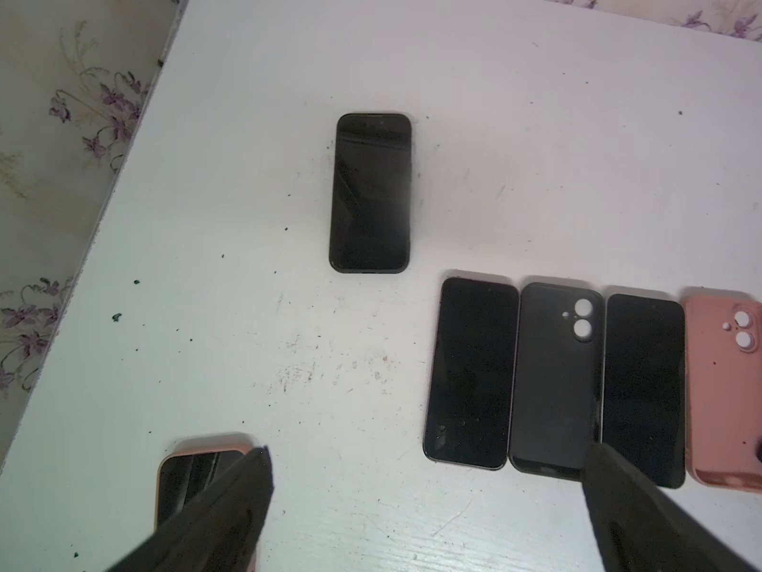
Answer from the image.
- Quick check: is the dark-cased phone at (370, 203) more than 0.02 metres off the gripper's aim line?
A) No B) Yes
- B
- In terms of the image's left and right, which way does the dark-cased phone at (370, 203) go to reach the salmon-pink phone case at (732, 390)?
A) left B) right
- B
- If the dark-cased phone at (370, 203) were slid to the salmon-pink phone case at (732, 390), which way would it move in the image, down or up?
A) down B) up
- A
- gripper goes 0.1 metres forward, fingertips past the dark-cased phone at (370, 203)?
A) No B) Yes
- A
